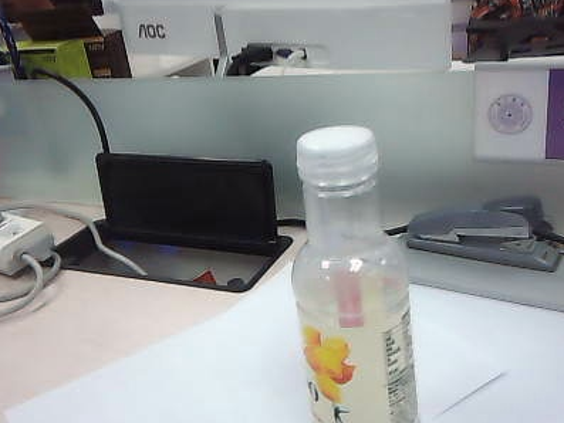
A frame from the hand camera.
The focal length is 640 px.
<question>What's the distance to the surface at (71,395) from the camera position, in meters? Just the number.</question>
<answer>0.49</answer>
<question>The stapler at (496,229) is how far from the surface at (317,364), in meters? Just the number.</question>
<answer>0.29</answer>
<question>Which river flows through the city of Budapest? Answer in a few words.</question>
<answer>The Danube.</answer>
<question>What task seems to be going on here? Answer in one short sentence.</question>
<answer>The camera seems to be viewing a drink container on a desk, perhaps to pick it up, though no action is visible.</answer>
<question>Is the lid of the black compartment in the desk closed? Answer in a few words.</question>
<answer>No, it's standing open.</answer>
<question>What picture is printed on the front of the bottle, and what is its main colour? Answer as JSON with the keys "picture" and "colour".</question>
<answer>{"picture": "flower", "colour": "orange-yellow"}</answer>
